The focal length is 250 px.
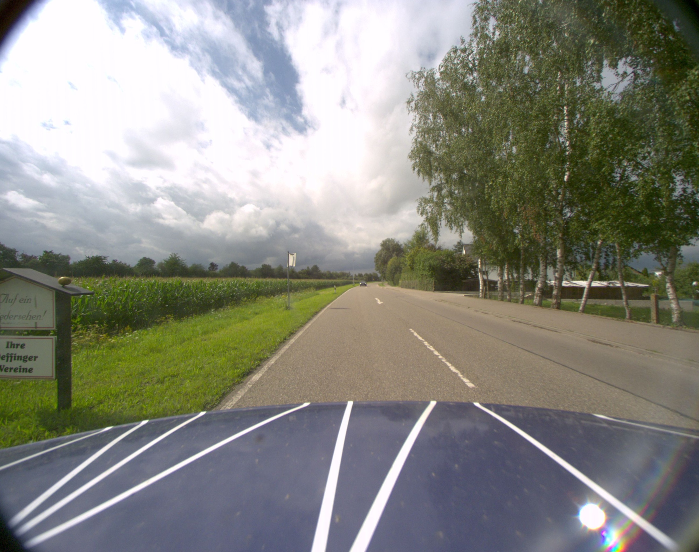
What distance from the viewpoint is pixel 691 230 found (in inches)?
271

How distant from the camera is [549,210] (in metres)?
9.37

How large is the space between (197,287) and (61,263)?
9841cm

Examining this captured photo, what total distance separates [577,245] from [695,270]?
114 ft

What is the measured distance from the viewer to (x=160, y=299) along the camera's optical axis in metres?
10.5

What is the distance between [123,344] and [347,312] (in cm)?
800

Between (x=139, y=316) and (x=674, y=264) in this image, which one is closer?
(x=674, y=264)

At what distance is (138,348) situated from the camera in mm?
6051

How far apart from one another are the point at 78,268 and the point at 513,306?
4558 inches

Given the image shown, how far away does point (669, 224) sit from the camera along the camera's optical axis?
6356 millimetres

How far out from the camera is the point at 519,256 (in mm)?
12311

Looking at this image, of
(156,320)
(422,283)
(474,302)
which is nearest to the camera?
(156,320)

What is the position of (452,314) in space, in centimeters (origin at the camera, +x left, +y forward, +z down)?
(-436, 1049, 154)

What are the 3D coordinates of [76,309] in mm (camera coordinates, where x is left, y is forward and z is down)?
(3167, 2836, 351)

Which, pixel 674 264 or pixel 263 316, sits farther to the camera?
pixel 263 316

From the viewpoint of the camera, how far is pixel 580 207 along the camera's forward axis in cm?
1030

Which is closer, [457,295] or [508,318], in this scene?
[508,318]

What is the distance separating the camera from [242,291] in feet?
61.1

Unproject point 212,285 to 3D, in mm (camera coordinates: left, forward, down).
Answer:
(8175, 14513, 388)

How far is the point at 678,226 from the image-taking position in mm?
7300

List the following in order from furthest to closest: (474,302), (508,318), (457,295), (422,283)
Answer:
(422,283) → (457,295) → (474,302) → (508,318)

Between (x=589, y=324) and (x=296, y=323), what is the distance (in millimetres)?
9629

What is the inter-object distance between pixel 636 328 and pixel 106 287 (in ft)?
59.5
